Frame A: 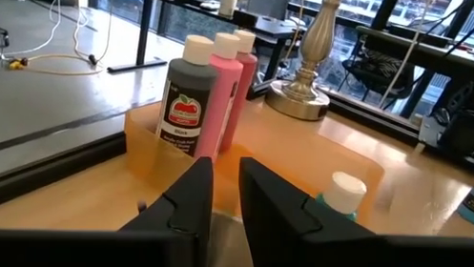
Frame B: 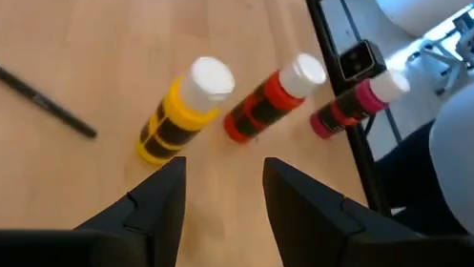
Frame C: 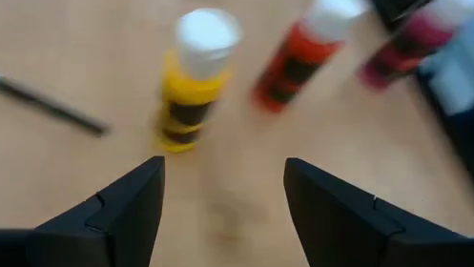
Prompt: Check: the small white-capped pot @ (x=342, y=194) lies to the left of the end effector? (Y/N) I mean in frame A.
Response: N.

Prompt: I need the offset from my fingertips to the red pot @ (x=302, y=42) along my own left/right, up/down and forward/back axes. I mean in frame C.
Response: Right by 0.055 m / up by 0.034 m / forward by 0.097 m.

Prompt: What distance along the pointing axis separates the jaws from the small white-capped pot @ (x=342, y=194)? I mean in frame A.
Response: 0.105 m.

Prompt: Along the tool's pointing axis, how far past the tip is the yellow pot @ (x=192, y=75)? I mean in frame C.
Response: 0.049 m.

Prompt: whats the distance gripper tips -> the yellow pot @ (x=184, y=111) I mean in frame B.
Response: 0.080 m.

